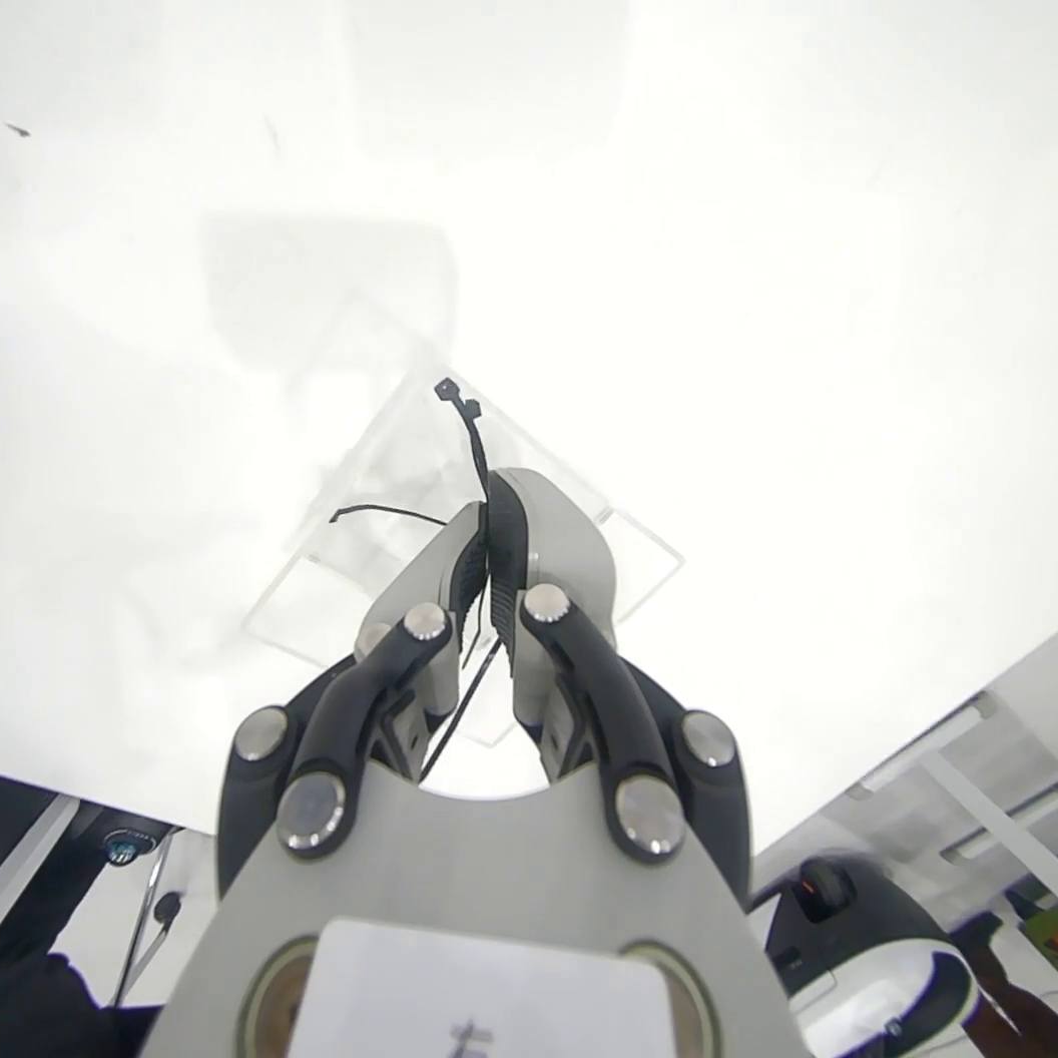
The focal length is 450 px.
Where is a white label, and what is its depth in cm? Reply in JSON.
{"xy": [384, 990], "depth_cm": 4.2}
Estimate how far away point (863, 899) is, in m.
1.42
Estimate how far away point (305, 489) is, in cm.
15.6
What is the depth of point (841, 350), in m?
0.15
